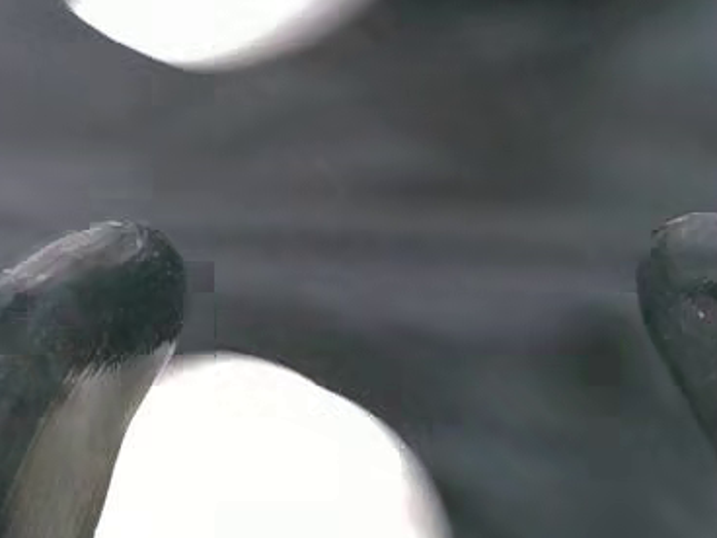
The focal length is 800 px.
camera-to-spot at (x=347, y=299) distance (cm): 14
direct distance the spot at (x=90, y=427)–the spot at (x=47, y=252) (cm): 2
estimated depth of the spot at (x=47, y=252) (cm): 9
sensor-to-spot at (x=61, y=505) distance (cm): 7
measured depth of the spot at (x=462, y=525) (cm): 12
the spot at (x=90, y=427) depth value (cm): 8
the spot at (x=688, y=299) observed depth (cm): 9
